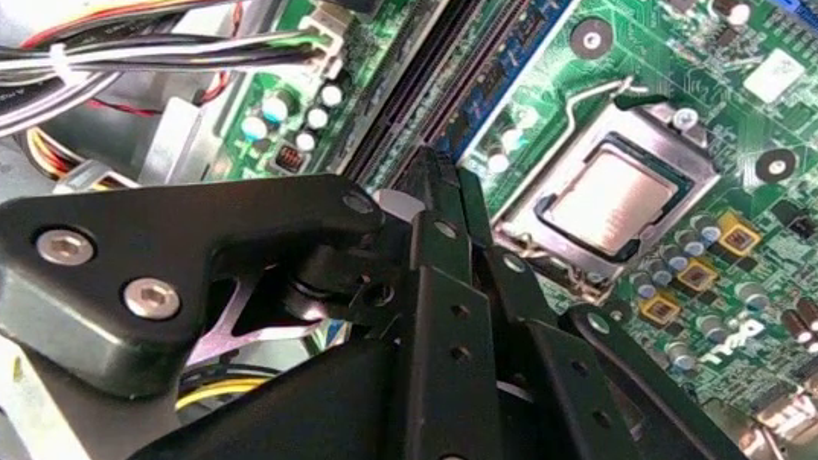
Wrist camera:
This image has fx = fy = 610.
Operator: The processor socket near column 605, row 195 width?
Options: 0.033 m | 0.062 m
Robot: 0.062 m
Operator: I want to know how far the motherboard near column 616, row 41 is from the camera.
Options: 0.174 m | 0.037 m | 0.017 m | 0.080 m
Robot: 0.174 m
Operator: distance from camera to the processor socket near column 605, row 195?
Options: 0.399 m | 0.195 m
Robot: 0.195 m
